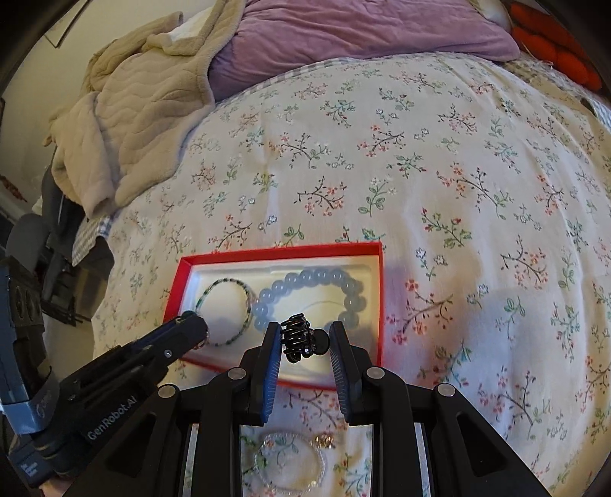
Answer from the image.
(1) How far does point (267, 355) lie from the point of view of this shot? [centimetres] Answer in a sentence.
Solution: That's 9.1 centimetres.
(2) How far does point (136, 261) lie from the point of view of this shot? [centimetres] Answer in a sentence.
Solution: Its depth is about 36.6 centimetres.
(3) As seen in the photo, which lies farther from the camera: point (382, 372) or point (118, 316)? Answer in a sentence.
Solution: My answer is point (118, 316).
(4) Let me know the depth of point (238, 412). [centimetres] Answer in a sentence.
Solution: It's about 6.4 centimetres away.
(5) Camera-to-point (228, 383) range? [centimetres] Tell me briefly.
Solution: Roughly 7.3 centimetres from the viewpoint.
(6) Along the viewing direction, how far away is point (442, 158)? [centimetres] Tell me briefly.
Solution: About 20.4 centimetres.
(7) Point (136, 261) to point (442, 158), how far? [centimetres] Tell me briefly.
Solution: Just about 51.0 centimetres.
